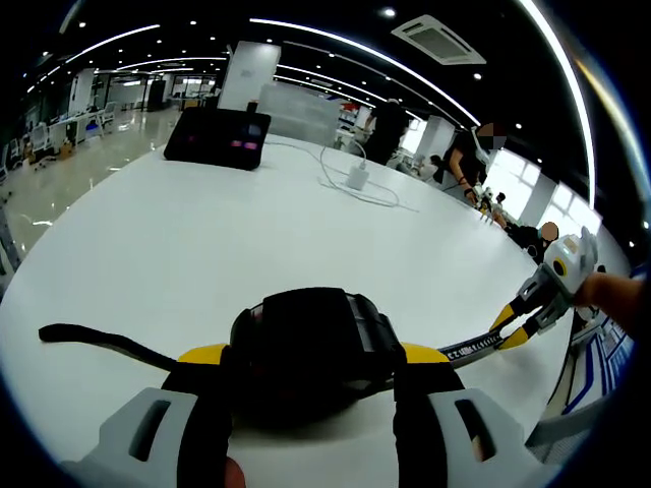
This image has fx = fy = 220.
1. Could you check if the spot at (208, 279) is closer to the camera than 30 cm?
Yes
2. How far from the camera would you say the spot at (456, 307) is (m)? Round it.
0.26 m
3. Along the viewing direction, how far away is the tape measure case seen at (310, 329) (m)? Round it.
0.07 m
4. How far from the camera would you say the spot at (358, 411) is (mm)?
122 mm
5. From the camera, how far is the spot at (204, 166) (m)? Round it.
0.39 m
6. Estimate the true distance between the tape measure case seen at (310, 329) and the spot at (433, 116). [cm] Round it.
710 cm
